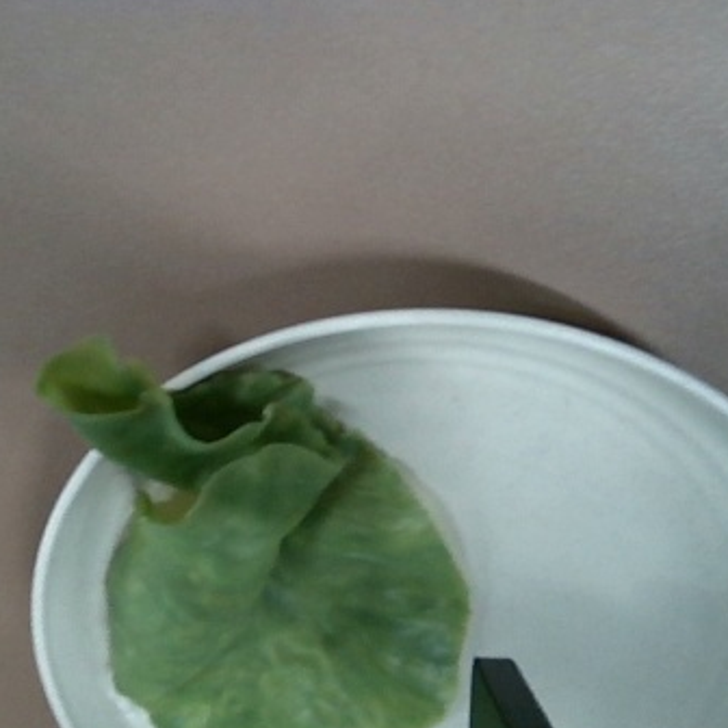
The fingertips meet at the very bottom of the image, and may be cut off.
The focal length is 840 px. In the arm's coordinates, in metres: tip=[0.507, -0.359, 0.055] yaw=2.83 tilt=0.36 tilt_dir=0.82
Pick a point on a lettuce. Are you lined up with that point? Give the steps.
Lettuce: at (282, 599)
Spot straight below the gripper: (259, 575)
Error right in the image ≈ 0.004 m
Error up in the image ≈ -0.015 m
Image right, in the arm's axes = (cos(yaw), sin(yaw)) = (cos(2.83), sin(2.83)) = (-0.952, 0.307)
Image up, in the arm's axes = (-sin(yaw), cos(yaw)) = (-0.307, -0.952)
Move = error right × image right + error up × image up = 0.004 × (-0.952, 0.307) + (-0.015) × (-0.307, -0.952) = (0.001, 0.016) m
Goal = tip + move = (0.507, -0.359) + (0.001, 0.016) = (0.508, -0.343) m
Length of the move = √(0.001² + 0.016²) = 0.016 m
Lined up (within 0.02 m)? 0.016 < 0.02, so yes
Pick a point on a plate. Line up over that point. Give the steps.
Plate: at (661, 544)
Spot straight below the gripper: (259, 575)
Error right in the image ≈ 0.095 m
Error up in the image ≈ 0.005 m
Image right, in the arm's axes = (cos(yaw), sin(yaw)) = (cos(2.83), sin(2.83)) = (-0.952, 0.307)
Image up, in the arm's axes = (-sin(yaw), cos(yaw)) = (-0.307, -0.952)
Move = error right × image right + error up × image up = 0.095 × (-0.952, 0.307) + 0.005 × (-0.307, -0.952) = (-0.092, 0.024) m
Goal = tip + move = (0.507, -0.359) + (-0.092, 0.024) = (0.415, -0.335) m
Length of the move = √((-0.092)² + 0.024²) = 0.095 m
Lined up before moving (within 0.02 m)? 0.095 ≥ 0.02, so no
